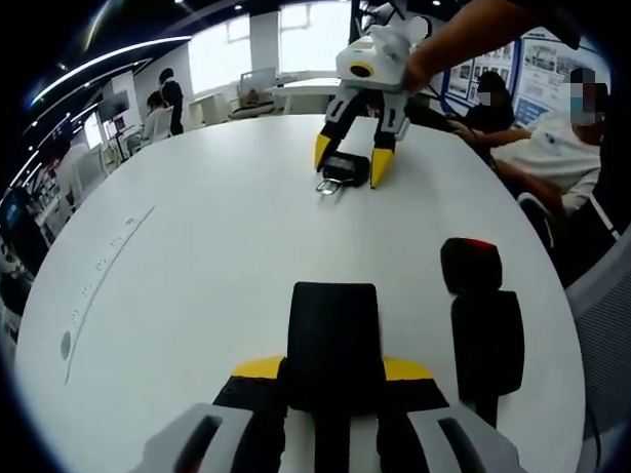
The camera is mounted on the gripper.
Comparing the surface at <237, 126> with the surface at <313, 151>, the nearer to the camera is the surface at <313, 151>.
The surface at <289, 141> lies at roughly 15.2 inches from the camera.
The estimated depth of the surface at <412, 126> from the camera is 19.0 inches.
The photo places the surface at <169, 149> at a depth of 19.8 inches.
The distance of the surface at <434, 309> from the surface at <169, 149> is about 28.1 inches.
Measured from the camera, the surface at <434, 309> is 5.3 inches away.
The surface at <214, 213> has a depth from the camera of 9.2 inches.
